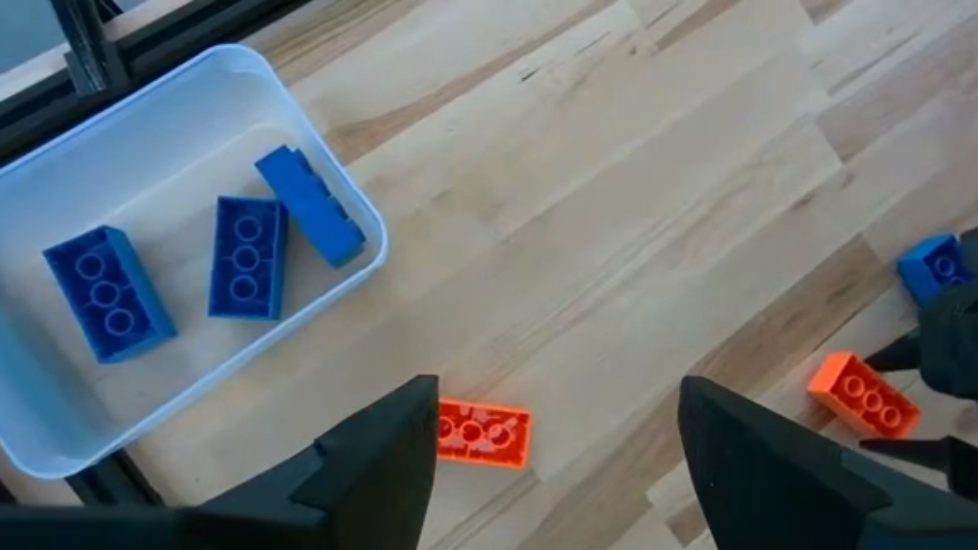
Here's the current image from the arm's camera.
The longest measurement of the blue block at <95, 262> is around 2.6 in.
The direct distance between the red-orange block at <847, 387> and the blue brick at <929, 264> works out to 4.1 in.
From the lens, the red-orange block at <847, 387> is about 13.6 in away.
